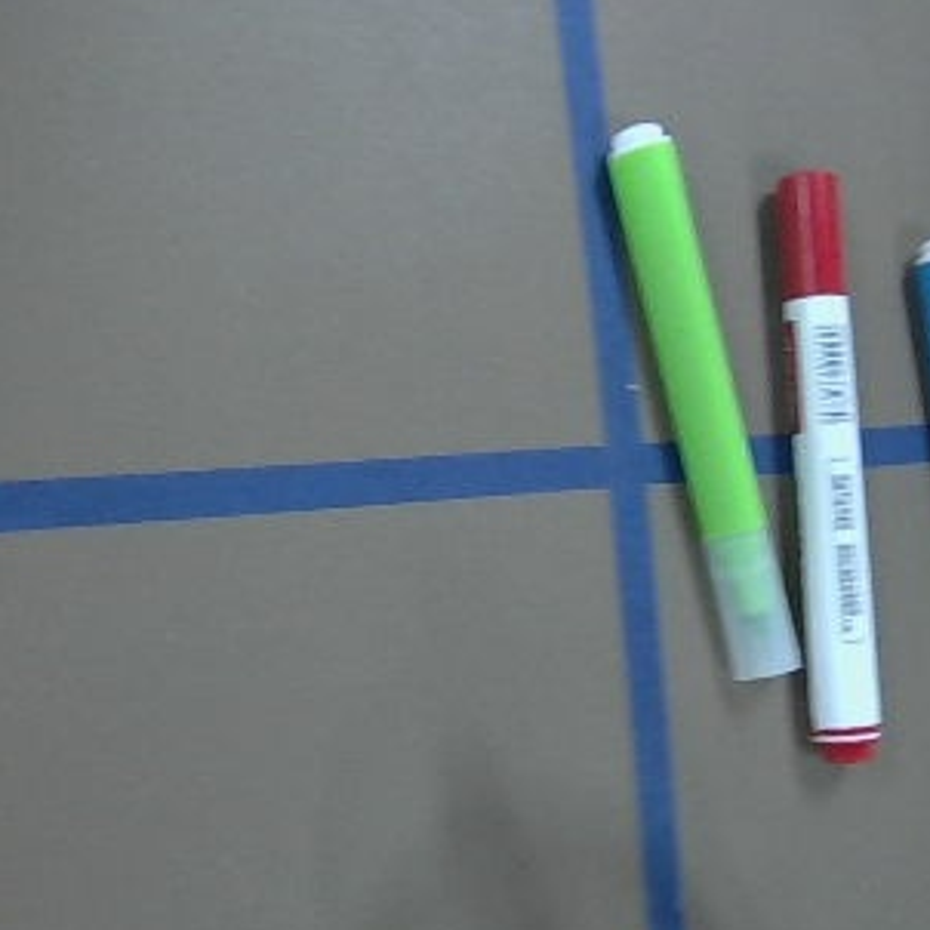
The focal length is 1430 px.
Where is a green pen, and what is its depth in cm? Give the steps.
Pixel: (645, 173)
Edges: (634, 128), (770, 675)
Size in the image = sqrt((770 - 634)^2 + (675 - 128)^2) = 564 px
Real size: about 13.2 cm
Depth = focal length * real size / size in the image = 1430 * 13.2 / 564 = 33.5 cm
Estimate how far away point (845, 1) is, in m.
0.371
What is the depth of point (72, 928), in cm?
28.0
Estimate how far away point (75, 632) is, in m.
0.284
